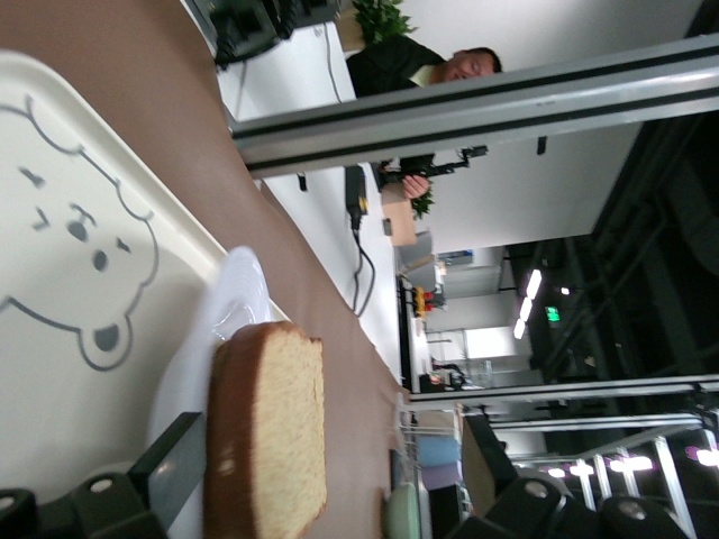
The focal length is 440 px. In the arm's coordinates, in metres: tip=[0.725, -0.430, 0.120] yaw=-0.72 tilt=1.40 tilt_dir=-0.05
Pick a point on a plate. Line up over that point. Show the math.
Plate: pixel (236, 302)
Spot straight below the gripper: (59, 456)
Gap right in the image ≈ 0.061 m
Gap up in the image ≈ 0.105 m
Image right, in the arm's axes = (cos(yaw), sin(yaw)) = (cos(-0.72), sin(-0.72)) = (0.752, -0.659)
Image up, in the arm's axes = (-sin(yaw), cos(yaw)) = (0.659, 0.752)
Move = gap right · image right + gap up · image up = 0.061 · (0.752, -0.659) + 0.105 · (0.659, 0.752) = (0.115, 0.039) m
Target = tip + move = (0.725, -0.430) + (0.115, 0.039) = (0.840, -0.391) m
Length of the move = √(0.115² + 0.039²) = 0.121 m
Lined up to begin with (within 0.02 m)? 0.121 ≥ 0.02, so no
